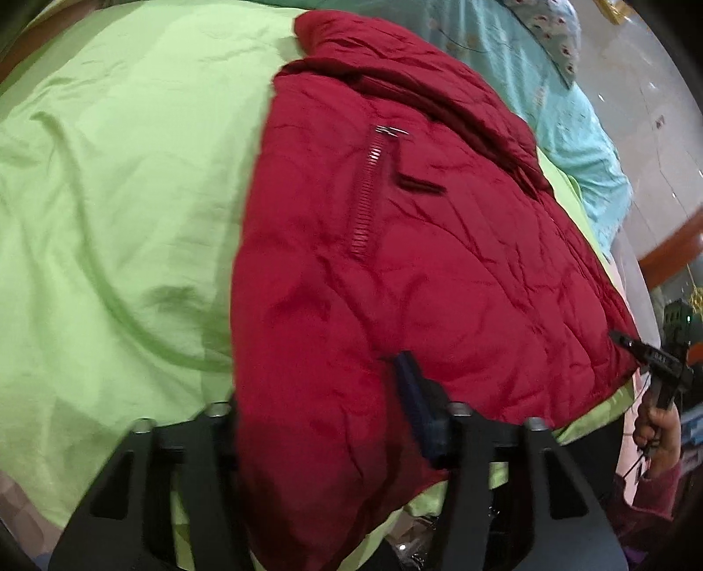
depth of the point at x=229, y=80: 19 centimeters.
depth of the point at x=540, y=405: 15 centimeters.
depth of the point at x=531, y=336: 16 centimeters.
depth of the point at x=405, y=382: 9 centimeters.
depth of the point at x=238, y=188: 15 centimeters.
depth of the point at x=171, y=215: 12 centimeters.
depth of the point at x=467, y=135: 26 centimeters.
